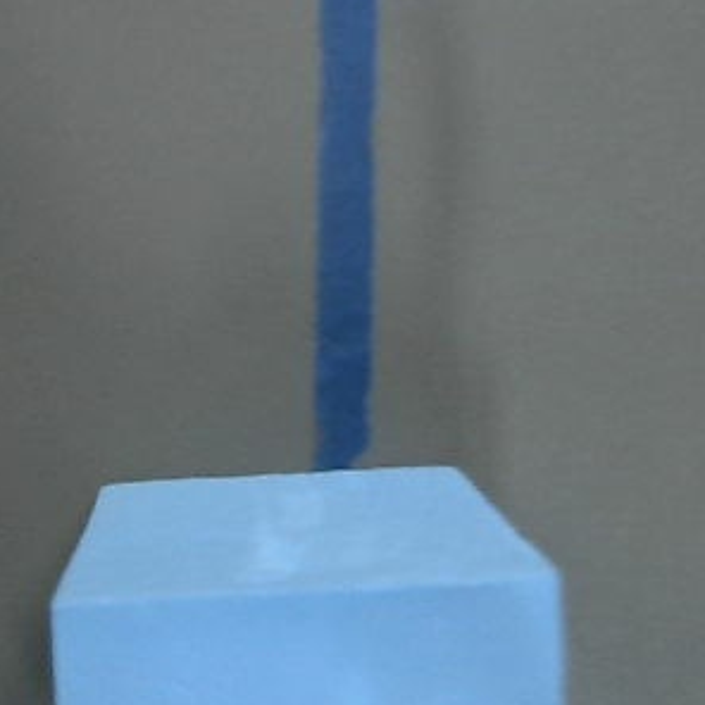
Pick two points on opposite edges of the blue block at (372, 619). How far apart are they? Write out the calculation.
Actual span ≈ 6.0 cm
Endpoints: (53, 619), (560, 619)
Span in the image = 560 - 53 = 507 px
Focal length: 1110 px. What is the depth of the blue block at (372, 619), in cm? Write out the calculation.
Distance from the camera = focal length × actual span / span in the image = 1110 × 6.0 / 507 = 13.1 cm
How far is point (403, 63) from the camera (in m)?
0.19
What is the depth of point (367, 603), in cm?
13.2
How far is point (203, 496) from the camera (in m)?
0.17
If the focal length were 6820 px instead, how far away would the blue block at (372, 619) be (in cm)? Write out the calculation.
Distance from the camera = focal length × actual span / span in the image = 6820 × 6.0 / 507 = 80.7 cm
